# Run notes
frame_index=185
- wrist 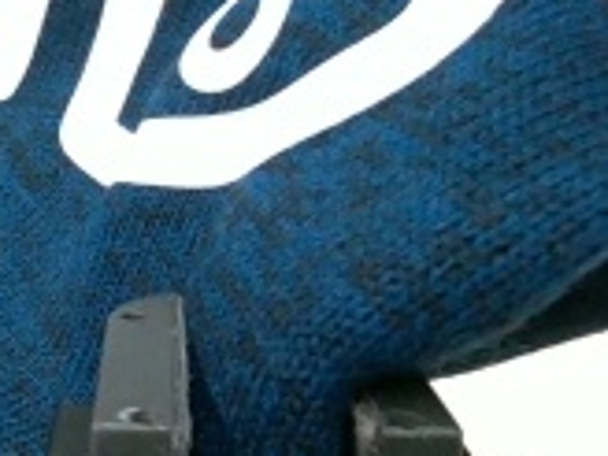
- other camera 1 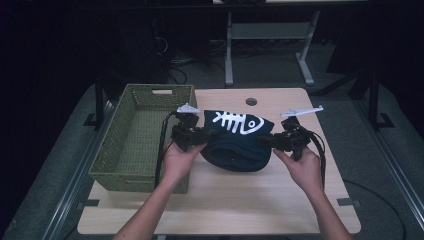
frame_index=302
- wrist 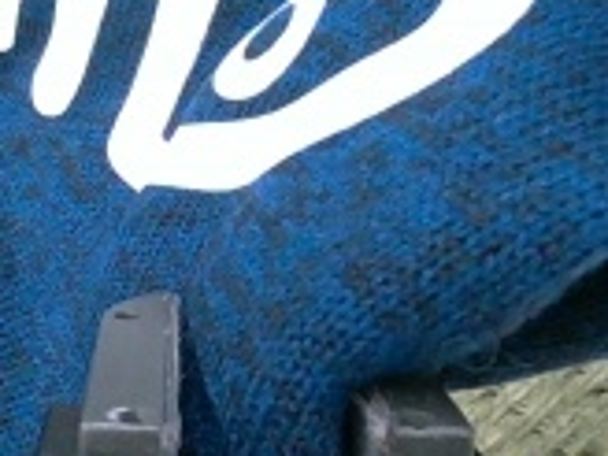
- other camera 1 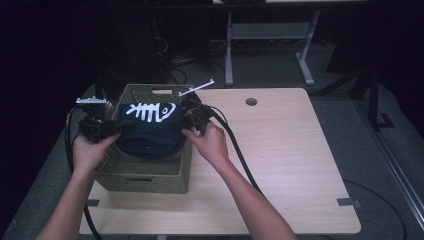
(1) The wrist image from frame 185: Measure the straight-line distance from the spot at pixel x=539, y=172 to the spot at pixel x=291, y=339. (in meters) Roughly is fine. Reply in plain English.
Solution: Measured point to point, the spot at pixel x=539, y=172 and the spot at pixel x=291, y=339 are 0.03m apart.
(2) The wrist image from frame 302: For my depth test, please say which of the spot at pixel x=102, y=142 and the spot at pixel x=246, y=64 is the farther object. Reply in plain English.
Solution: Measured from the camera, the farther of the spot at pixel x=102, y=142 and the spot at pixel x=246, y=64 is the spot at pixel x=102, y=142.
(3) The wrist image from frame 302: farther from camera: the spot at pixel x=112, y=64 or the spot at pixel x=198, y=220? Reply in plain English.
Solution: Between the spot at pixel x=198, y=220 and the spot at pixel x=112, y=64, the one that lies farther from the camera is the spot at pixel x=112, y=64.
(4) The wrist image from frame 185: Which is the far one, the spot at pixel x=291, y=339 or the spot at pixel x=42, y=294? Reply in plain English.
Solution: In terms of distance to the camera, between the spot at pixel x=291, y=339 and the spot at pixel x=42, y=294 the larger belongs to the spot at pixel x=42, y=294.
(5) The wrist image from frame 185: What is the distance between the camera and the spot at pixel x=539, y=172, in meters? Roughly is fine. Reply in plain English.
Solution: Looking through the camera, the spot at pixel x=539, y=172 is about 0.08m away.
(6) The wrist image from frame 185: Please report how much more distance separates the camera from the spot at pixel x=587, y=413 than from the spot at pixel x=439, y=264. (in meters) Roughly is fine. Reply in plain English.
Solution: From the viewpoint, the spot at pixel x=587, y=413 is farther than the spot at pixel x=439, y=264 by approximately 0.18m.
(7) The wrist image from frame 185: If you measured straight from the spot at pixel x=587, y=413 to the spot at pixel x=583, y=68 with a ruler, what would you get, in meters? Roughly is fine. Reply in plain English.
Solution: The estimated distance from the spot at pixel x=583, y=68 to the spot at pixel x=587, y=413 is 0.20m.
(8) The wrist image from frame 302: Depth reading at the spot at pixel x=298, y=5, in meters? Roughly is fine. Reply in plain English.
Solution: The spot at pixel x=298, y=5 lies at roughly 0.11m from the camera.
